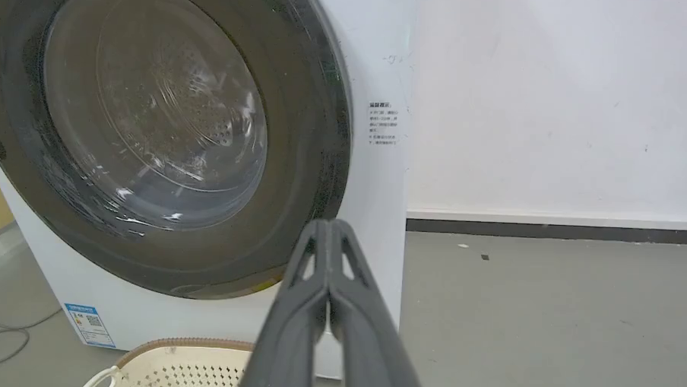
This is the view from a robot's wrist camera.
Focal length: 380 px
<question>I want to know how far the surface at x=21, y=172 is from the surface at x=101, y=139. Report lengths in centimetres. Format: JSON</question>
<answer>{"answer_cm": 11.1}</answer>
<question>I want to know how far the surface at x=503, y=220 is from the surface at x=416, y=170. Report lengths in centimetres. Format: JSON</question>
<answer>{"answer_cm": 26.5}</answer>
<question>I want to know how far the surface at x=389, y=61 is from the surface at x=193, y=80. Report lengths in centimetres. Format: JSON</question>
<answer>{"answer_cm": 24.5}</answer>
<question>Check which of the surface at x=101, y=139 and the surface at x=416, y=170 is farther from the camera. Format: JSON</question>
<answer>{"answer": "surface at x=416, y=170"}</answer>
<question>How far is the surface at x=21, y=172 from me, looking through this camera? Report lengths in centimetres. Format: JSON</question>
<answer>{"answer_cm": 47.2}</answer>
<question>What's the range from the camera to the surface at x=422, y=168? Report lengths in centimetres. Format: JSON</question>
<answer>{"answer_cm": 96.2}</answer>
